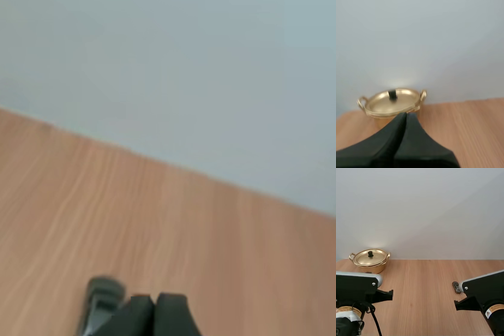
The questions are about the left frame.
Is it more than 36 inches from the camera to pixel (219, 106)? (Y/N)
N.

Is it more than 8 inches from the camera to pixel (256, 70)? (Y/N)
Y.

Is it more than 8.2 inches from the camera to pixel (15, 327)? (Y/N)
Y.

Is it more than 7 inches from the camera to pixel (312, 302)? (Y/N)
Y.

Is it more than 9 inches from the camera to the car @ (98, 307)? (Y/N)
Y.

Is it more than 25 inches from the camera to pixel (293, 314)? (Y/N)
N.

